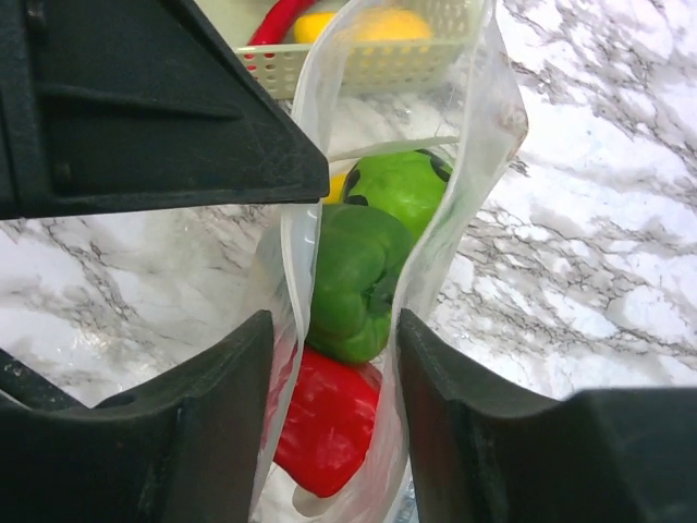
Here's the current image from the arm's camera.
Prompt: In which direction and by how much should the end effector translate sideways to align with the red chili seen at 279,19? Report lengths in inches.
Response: Left by 2.1 in

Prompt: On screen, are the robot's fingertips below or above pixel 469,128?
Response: Below

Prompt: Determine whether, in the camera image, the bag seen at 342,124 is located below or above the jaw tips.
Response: Above

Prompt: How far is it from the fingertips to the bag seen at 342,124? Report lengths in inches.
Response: 10.9 in

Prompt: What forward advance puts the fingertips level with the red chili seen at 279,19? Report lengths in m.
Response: 0.312 m

